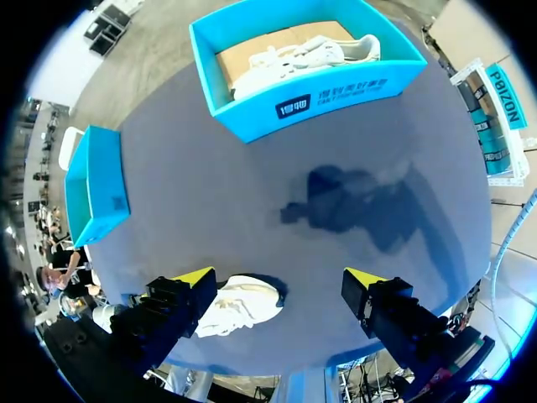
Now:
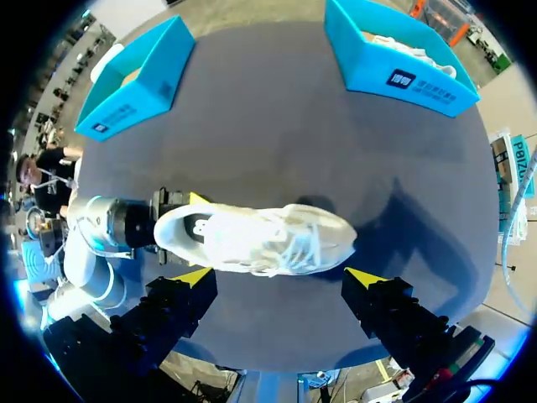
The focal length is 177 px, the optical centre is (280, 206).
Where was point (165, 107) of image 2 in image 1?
[126, 214]
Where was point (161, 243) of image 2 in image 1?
hidden
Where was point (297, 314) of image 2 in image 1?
[273, 337]
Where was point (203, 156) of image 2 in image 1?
[167, 250]
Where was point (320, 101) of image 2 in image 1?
[224, 172]
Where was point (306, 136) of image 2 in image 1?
[223, 216]
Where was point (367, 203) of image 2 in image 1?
[293, 256]
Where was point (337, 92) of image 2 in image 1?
[237, 152]
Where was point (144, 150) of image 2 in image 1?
[130, 249]
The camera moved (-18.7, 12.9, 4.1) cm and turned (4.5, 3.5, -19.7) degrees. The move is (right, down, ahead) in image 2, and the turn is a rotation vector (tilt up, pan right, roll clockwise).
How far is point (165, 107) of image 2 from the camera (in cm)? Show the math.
In image 1: (126, 214)
Lens distortion: too large to triangulate
Depth ≈ 30.7 cm
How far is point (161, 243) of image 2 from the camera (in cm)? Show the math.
In image 1: hidden, so can't triangulate
Depth ≈ 19.1 cm
